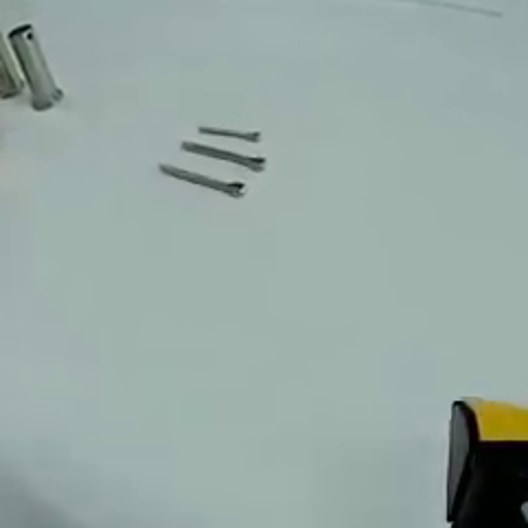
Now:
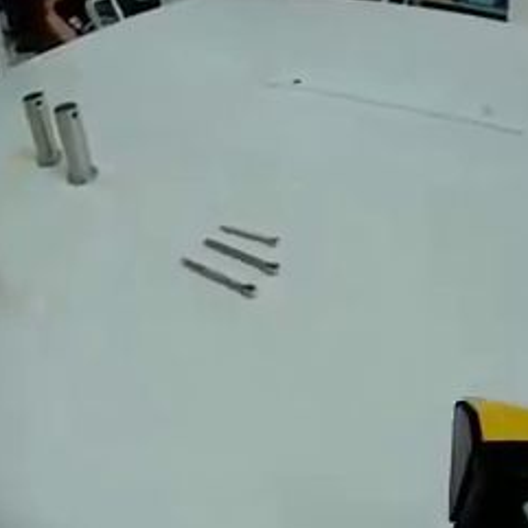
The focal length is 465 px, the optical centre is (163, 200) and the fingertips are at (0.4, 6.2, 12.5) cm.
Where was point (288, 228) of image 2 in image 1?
[267, 122]
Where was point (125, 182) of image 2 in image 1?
[91, 102]
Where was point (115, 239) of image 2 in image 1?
[87, 157]
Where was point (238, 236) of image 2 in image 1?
[217, 135]
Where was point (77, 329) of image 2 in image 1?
[57, 254]
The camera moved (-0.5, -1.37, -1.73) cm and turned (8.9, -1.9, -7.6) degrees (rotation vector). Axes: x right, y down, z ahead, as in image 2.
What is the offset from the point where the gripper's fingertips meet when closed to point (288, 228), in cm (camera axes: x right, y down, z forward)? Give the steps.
Same point in image 1: (267, 122)
Lens distortion: too large to triangulate
Depth ≈ 29.0 cm
Right of the camera ≈ 8.0 cm
Down from the camera ≈ 1.8 cm
Offset = (right, down, depth) − fingertips = (8.0, 1.8, 29.0) − (0.4, 6.2, 12.5) = (7.6, -4.4, 16.5) cm
Between the fingers? no
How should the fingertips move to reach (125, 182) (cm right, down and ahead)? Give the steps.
Same point in image 1: (91, 102)
Lens distortion: too large to triangulate
Depth ≈ 36.4 cm
Right of the camera = (x − centre x) × depth ÷ focal length = (125 − 163) × 36.4 ÷ 465 = -3.0 cm
Down from the camera = (y − centre y) × depth ÷ focal length = (182 − 200) × 36.4 ÷ 465 = -1.4 cm
Offset = (right, down, depth) − fingertips = (-3.0, -1.4, 36.4) − (0.4, 6.2, 12.5) = (-3.4, -7.6, 23.9) cm
Between the fingers? no
